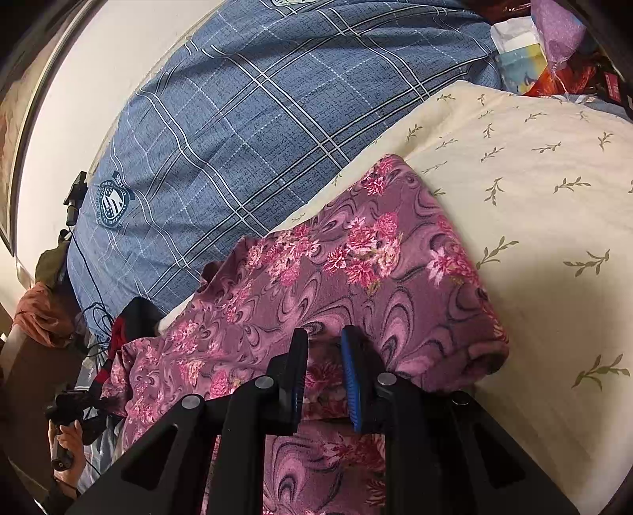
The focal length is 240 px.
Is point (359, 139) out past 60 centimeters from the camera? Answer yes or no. No
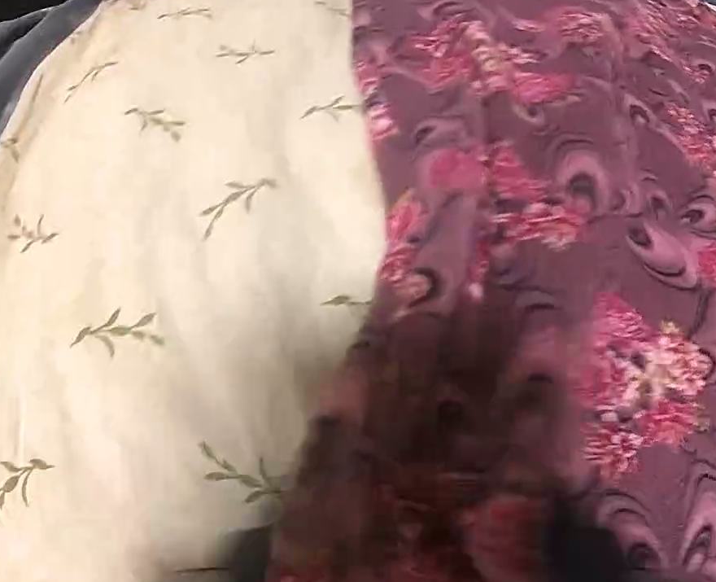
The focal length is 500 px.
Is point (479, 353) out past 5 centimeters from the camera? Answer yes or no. Yes
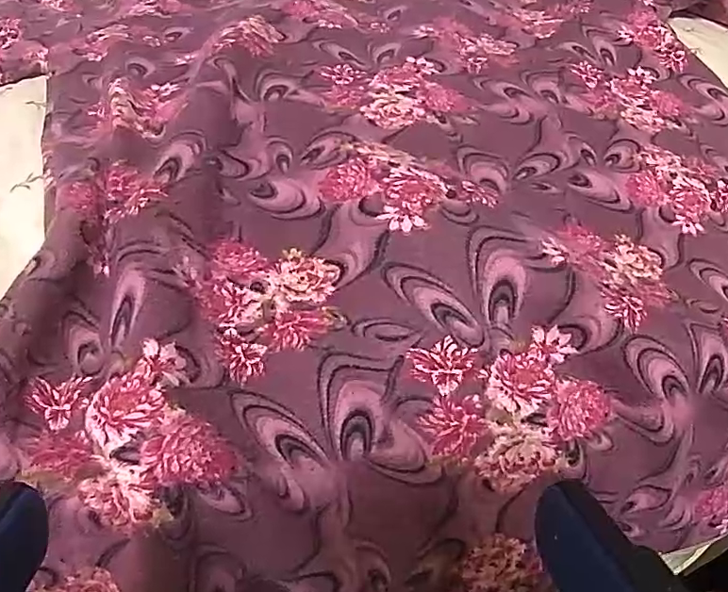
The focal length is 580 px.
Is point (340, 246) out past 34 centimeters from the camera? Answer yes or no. No
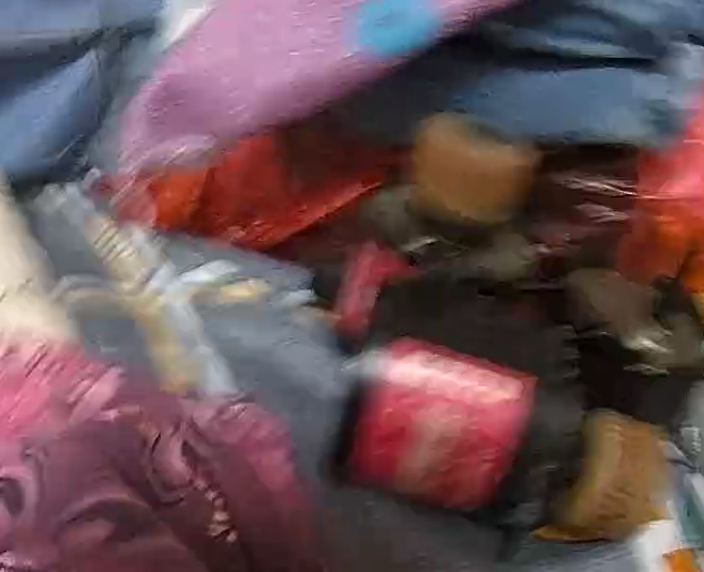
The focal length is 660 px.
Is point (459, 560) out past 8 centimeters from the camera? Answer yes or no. Yes
